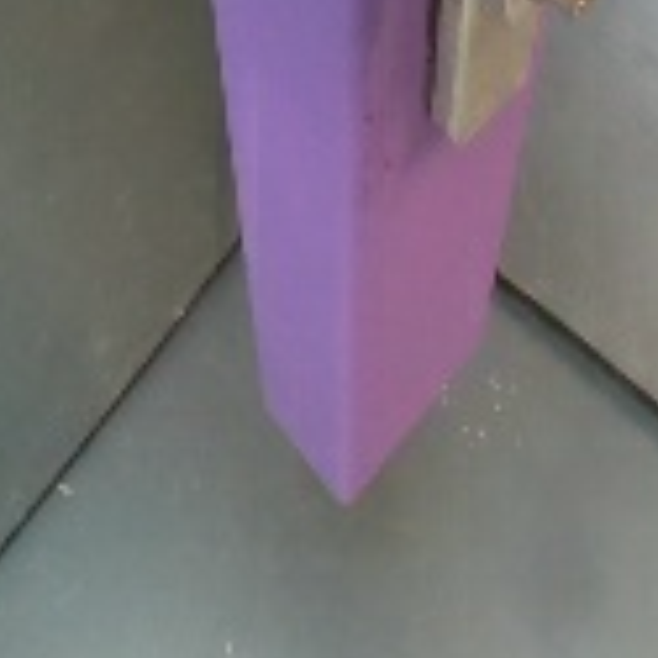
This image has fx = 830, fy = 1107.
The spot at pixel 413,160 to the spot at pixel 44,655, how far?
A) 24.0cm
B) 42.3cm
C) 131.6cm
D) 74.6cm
A
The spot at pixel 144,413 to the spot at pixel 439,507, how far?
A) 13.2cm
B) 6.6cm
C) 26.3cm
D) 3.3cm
A
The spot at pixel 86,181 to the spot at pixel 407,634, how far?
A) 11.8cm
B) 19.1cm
B
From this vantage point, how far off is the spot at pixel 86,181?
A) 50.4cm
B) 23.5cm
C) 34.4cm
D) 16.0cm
C
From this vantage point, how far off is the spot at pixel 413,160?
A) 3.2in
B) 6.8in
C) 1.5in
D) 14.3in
B
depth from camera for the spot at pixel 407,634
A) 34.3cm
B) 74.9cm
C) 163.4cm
A
